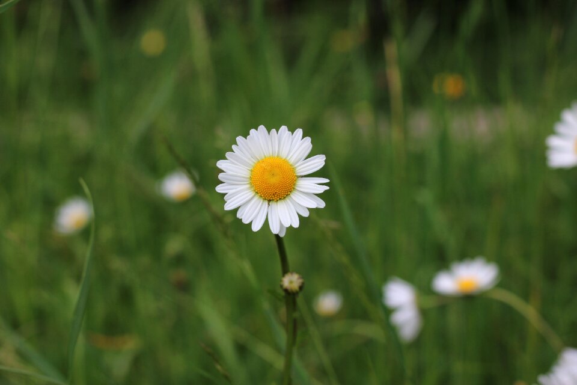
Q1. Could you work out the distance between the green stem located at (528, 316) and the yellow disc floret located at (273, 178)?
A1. approximately 20.8 centimetres

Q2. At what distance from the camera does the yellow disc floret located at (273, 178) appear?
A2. approximately 30.8 centimetres

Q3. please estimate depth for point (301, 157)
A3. approximately 31.1 centimetres

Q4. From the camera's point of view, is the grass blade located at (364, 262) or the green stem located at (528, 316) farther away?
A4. the green stem

